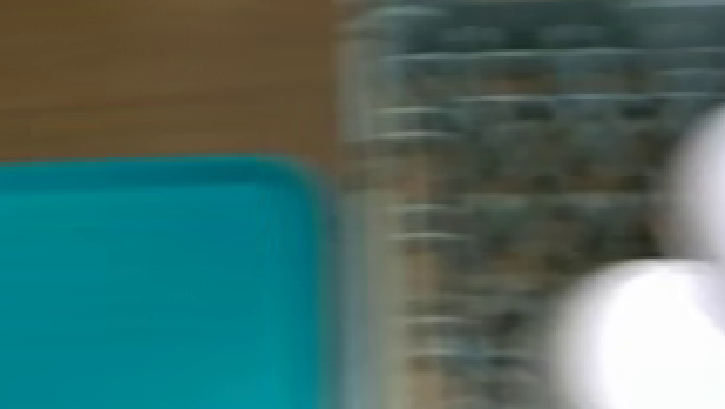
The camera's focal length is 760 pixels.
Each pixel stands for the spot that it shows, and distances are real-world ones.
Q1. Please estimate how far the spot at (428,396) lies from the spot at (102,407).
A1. approx. 18.8 cm

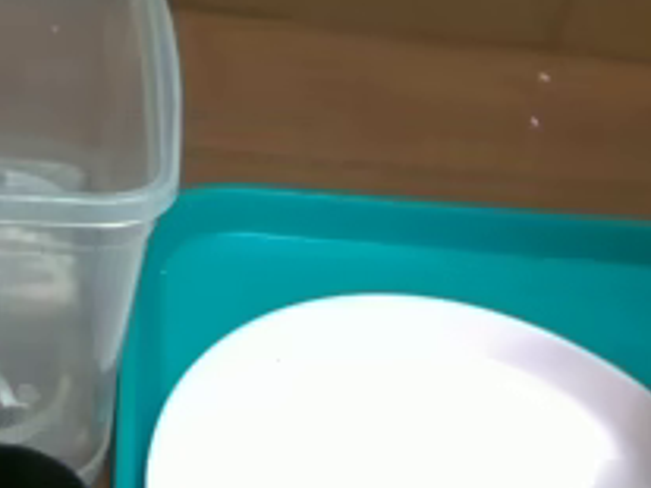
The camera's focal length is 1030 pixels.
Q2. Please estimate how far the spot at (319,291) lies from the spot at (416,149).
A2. approx. 14.7 cm

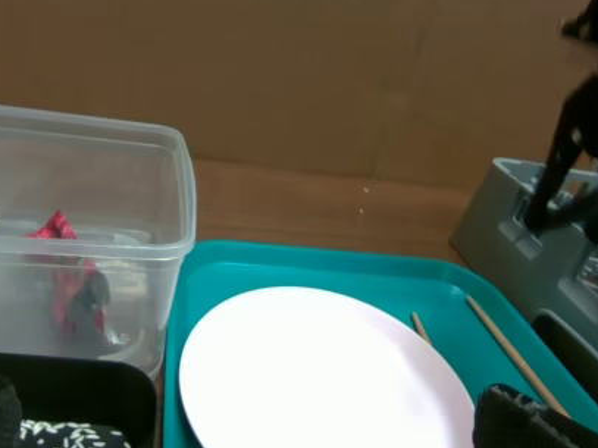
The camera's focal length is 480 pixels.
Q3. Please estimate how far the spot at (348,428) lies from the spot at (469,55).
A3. approx. 51.0 cm

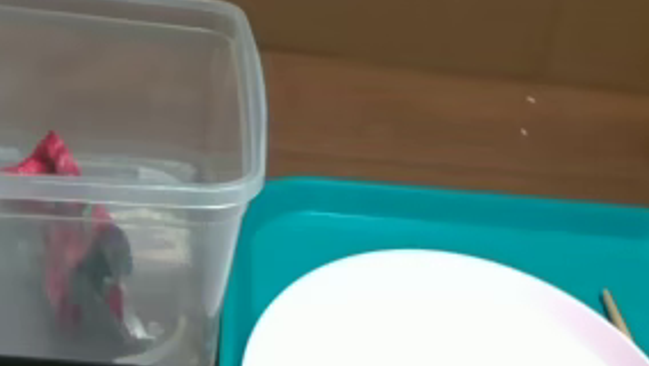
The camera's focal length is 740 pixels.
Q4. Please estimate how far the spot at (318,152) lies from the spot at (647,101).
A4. approx. 35.5 cm

